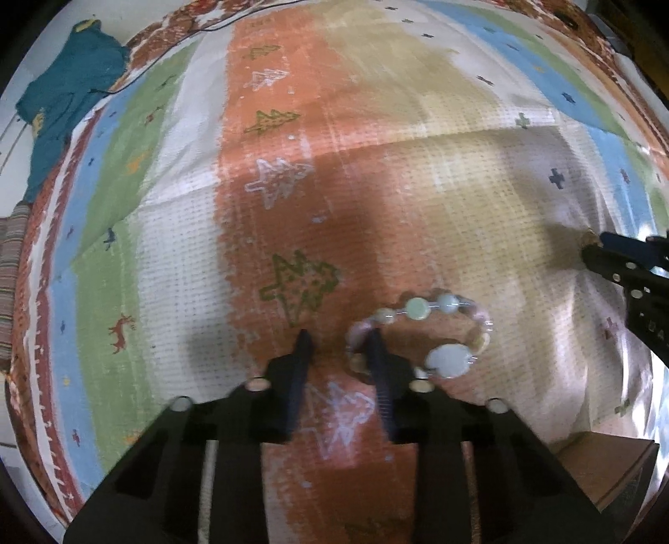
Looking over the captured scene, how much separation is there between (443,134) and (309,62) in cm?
14.9

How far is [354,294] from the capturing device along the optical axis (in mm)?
123

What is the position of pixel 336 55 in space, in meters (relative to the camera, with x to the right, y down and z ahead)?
(-0.002, -0.212, 0.179)

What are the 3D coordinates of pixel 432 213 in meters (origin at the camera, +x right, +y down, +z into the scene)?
(0.051, -0.034, 0.130)

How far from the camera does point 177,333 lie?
0.12m

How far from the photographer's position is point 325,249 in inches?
5.11

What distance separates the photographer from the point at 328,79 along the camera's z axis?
6.61 inches

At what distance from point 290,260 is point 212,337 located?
0.06 metres

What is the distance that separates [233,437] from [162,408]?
101 mm

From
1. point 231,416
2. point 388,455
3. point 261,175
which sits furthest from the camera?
point 261,175

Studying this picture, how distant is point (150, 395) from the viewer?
11.4 cm

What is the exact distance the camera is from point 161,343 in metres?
0.12

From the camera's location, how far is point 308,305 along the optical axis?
12.2 centimetres

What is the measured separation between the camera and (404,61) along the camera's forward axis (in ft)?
0.55

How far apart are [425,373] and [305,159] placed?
0.447 ft

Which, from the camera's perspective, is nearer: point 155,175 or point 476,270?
point 476,270

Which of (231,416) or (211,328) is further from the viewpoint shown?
(211,328)
